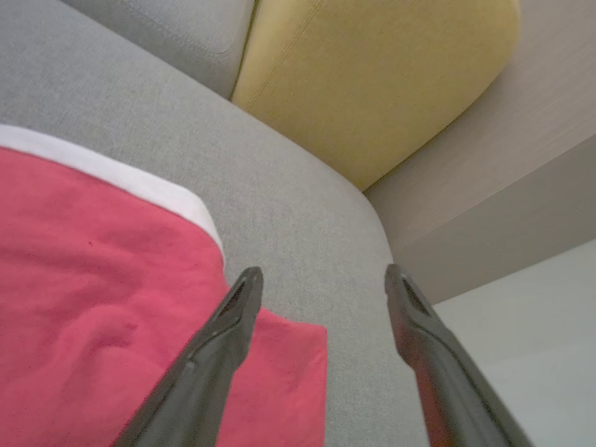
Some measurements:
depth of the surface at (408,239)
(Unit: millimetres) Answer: Maybe 521 millimetres.
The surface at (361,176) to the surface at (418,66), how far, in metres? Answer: Looks like 0.199 metres.
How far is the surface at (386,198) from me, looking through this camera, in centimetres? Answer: 61.5 centimetres from the camera.
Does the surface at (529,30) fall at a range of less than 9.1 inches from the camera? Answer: No
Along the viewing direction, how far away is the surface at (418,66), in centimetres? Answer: It's roughly 42.7 centimetres from the lens.
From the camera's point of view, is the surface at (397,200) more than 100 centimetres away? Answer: No
